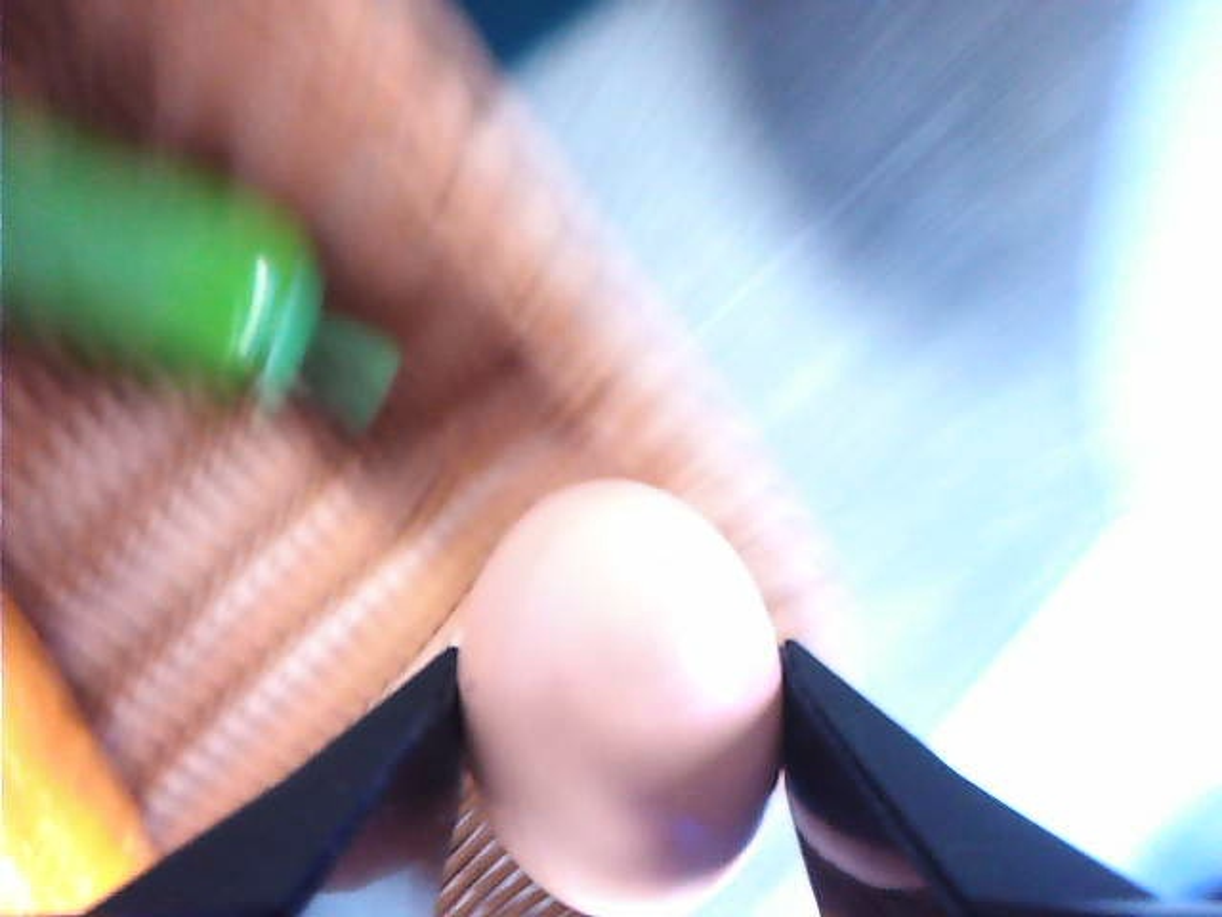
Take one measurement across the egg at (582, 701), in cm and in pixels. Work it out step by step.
True span ≈ 3.7 cm
Endpoints: (466, 718), (780, 673)
Apparent span = √((780 − 466)² + (718 − 673)²) = 317 px
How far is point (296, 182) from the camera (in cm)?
15.5
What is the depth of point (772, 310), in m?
0.24
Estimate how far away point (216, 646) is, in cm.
18.4
